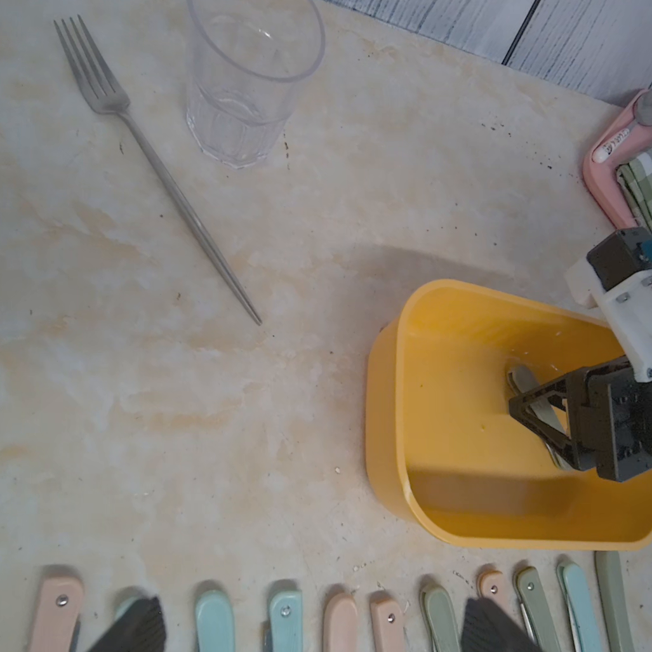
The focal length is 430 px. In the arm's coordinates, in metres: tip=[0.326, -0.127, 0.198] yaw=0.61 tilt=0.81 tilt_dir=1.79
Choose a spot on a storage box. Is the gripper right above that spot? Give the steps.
Storage box: at (386, 426)
Where the gripper would land: (180, 524)
Offset right in the picture ≈ 0.116 m
Offset up in the picture ≈ 0.054 m
Picture right, in the arm's axes = (cos(yaw), sin(yaw)) = (cos(0.61), sin(0.61)) = (0.820, 0.573)
Picture up, in the arm's axes = (-sin(yaw), cos(yaw)) = (-0.573, 0.820)
Move = offset right · picture right + offset up · picture up = 0.116 · (0.820, 0.573) + 0.054 · (-0.573, 0.820) = (0.064, 0.111) m
Target = tip + move = (0.326, -0.127) + (0.064, 0.111) = (0.390, -0.016) m
Length of the move = √(0.064² + 0.111²) = 0.128 m
Lined up (within 0.02 m)? 0.128 ≥ 0.02, so no
